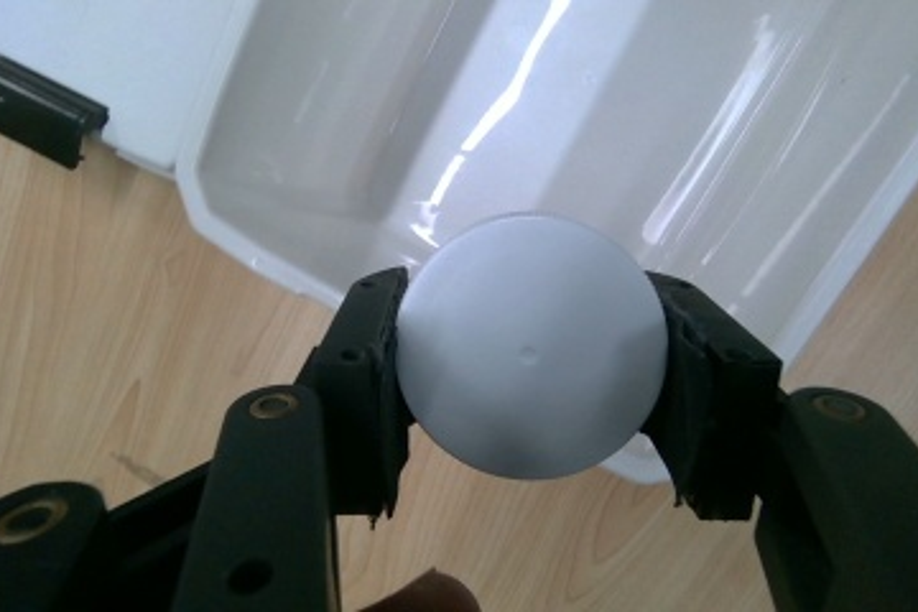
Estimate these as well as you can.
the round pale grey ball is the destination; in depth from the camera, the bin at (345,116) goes closer
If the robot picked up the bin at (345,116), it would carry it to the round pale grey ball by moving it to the right in the frame.
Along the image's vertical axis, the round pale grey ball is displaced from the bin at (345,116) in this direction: down.
